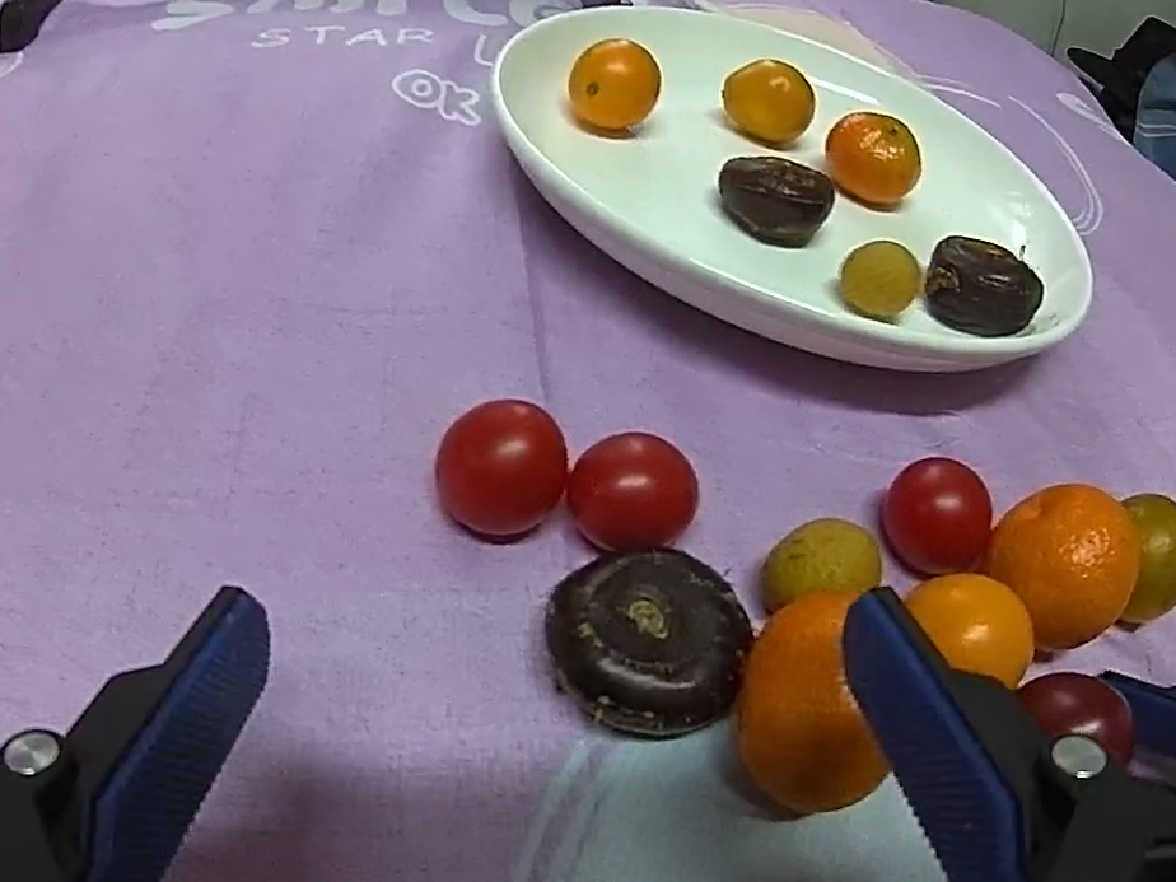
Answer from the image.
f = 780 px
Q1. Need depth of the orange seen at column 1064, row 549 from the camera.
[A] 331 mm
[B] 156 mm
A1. [B] 156 mm

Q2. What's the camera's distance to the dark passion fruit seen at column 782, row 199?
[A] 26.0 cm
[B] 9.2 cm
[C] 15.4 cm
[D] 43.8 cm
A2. [A] 26.0 cm

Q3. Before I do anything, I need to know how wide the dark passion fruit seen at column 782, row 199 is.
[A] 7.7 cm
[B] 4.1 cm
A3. [B] 4.1 cm

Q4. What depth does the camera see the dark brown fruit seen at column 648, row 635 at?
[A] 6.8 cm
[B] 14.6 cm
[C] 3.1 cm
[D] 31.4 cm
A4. [B] 14.6 cm

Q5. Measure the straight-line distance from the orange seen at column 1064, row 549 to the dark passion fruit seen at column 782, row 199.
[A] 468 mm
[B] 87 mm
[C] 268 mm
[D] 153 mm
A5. [D] 153 mm

